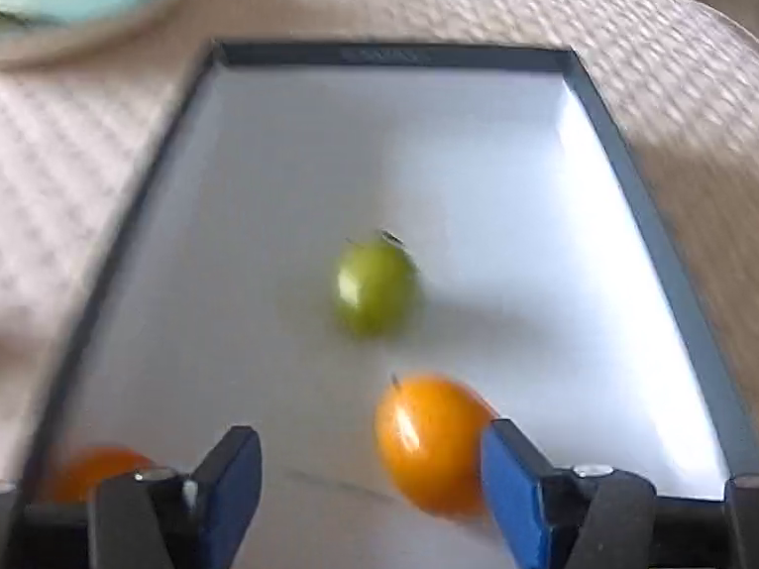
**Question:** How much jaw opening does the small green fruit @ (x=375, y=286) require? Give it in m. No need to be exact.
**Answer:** Looks like 0.03m.

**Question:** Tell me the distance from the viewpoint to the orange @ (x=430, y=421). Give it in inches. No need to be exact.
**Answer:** Approximately 7in.

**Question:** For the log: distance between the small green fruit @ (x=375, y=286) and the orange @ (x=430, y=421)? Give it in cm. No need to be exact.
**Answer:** The distance is about 6cm.

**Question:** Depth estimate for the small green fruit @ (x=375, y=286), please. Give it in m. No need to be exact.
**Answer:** It's roughly 0.23m from the lens.

